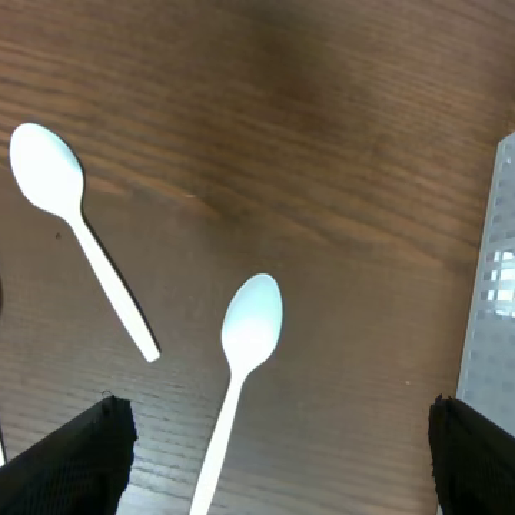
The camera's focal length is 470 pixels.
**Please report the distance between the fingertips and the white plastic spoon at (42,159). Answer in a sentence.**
The distance from the fingertips to the white plastic spoon at (42,159) is 10.3 inches.

